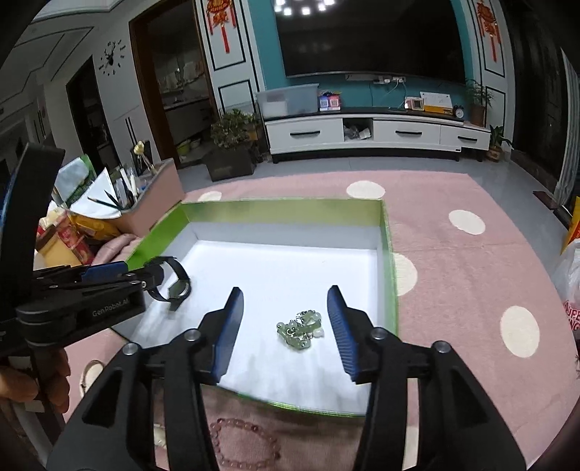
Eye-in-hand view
How far into the scene is the green box @ x=283, y=210, counting from the camera? (in metres) Digits only.
0.26

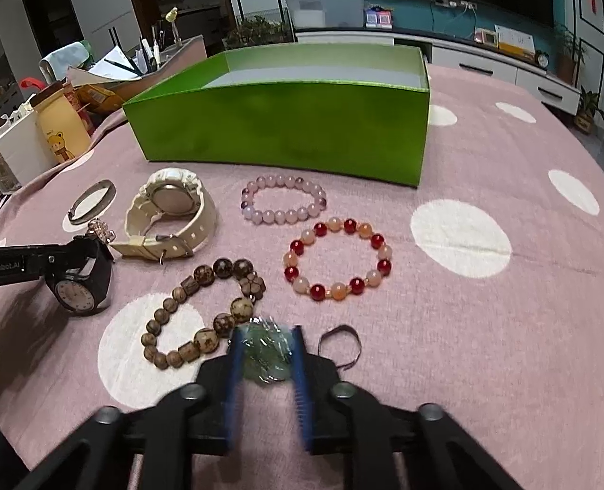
How far into the scene is the spot at pixel x=22, y=284, counting from the camera? (in metres) Digits only.
0.17

